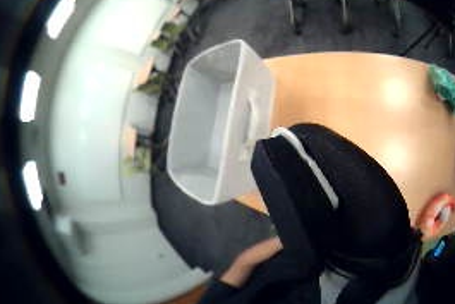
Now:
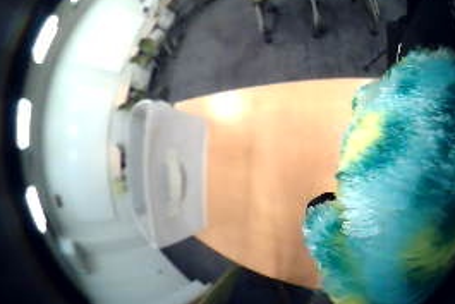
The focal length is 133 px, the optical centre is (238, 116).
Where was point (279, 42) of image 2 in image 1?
[307, 34]
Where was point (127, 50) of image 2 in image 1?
[148, 34]
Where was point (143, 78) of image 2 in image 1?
[163, 62]
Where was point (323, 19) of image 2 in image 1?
[351, 18]
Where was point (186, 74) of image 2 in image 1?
hidden
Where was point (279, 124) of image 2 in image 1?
[343, 79]
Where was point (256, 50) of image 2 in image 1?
[285, 40]
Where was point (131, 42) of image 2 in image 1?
[152, 26]
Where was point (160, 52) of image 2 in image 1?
[182, 38]
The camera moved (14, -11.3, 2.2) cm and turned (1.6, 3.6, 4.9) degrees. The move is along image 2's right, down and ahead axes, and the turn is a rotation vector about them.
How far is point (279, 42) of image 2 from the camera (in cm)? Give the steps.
Match in image 1: (307, 34)
Lens distortion: too large to triangulate
Depth: about 98.7 cm
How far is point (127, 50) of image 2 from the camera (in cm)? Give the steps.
Match in image 1: (148, 34)
Lens distortion: too large to triangulate
Depth: about 178.0 cm
